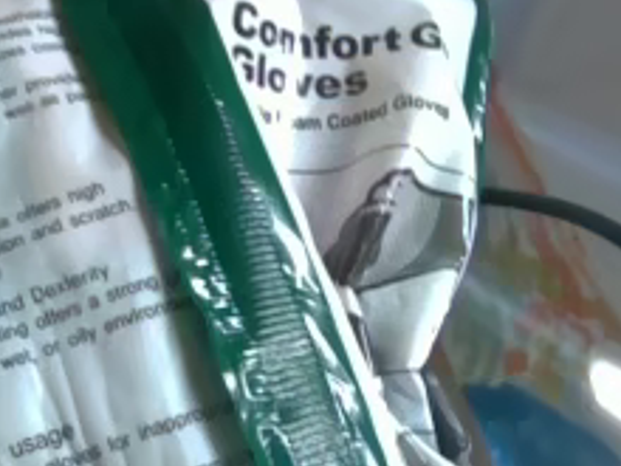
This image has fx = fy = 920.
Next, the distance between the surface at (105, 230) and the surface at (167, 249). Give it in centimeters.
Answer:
0.6 centimeters
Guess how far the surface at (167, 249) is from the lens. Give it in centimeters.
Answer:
8.2 centimeters
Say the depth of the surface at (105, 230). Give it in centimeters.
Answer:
8.2 centimeters
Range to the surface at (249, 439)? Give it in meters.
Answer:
0.078 meters
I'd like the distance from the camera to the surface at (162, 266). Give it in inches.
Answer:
3.2 inches
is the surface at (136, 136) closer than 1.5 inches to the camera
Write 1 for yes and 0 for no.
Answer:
0
